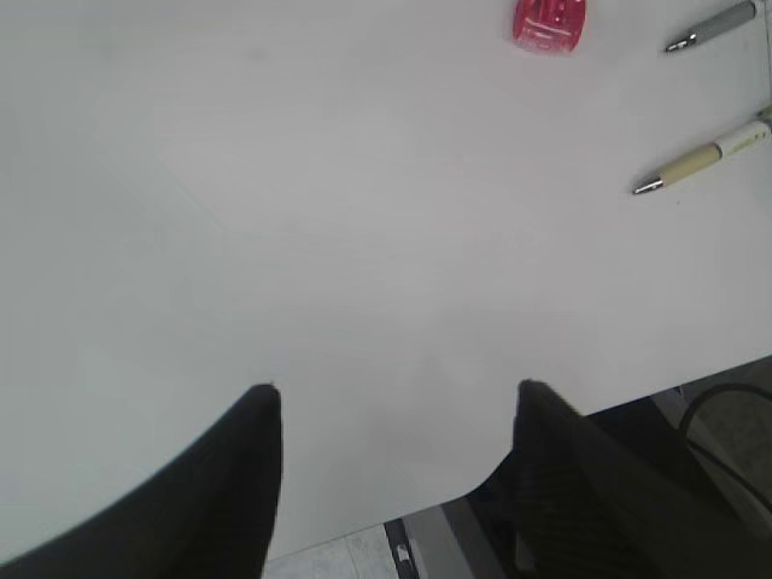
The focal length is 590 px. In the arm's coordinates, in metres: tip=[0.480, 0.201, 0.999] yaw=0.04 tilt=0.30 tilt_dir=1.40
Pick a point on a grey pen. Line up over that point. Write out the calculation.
Grey pen: at (703, 29)
Spot straight below the gripper: (366, 291)
Error right in the picture ≈ 0.194 m
Error up in the picture ≈ 0.154 m
Picture right, in the arm's axes = (cos(yaw), sin(yaw)) = (cos(0.04), sin(0.04)) = (0.999, 0.040)
Picture up, in the arm's axes = (-sin(yaw), cos(yaw)) = (-0.040, 0.999)
Move = error right × picture right + error up × picture up = 0.194 × (0.999, 0.040) + 0.154 × (-0.040, 0.999) = (0.188, 0.162) m
New position = tip + move = (0.480, 0.201) + (0.188, 0.162) = (0.668, 0.363) m
Distance to move = √(0.188² + 0.162²) = 0.248 m
Lined up already (within 0.02 m)? 0.248 ≥ 0.02, so no
